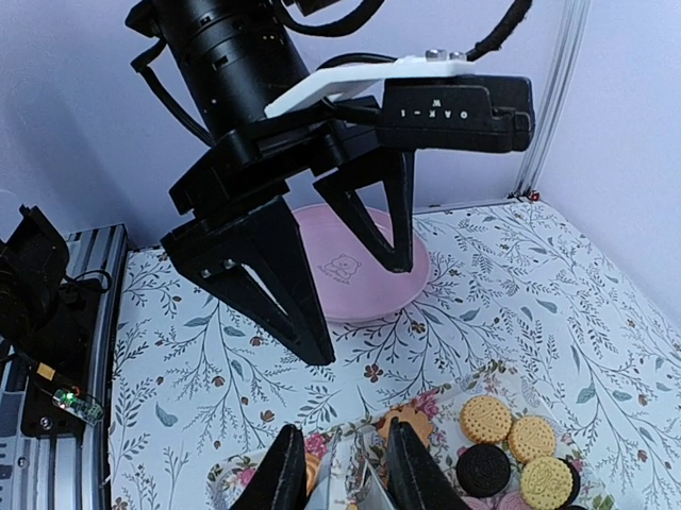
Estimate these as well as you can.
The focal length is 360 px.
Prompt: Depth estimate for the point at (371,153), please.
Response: Its depth is about 19.2cm.

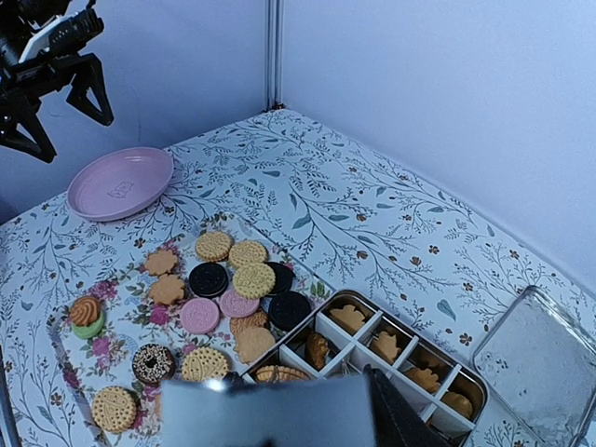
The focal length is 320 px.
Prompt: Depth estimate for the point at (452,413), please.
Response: Its depth is about 20.5cm.

